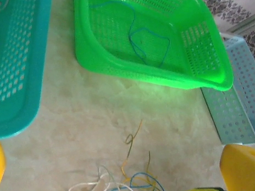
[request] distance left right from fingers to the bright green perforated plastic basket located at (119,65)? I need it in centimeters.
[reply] Right by 1.0 centimeters
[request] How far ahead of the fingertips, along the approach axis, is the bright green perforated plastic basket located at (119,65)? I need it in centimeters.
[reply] 19.9 centimeters
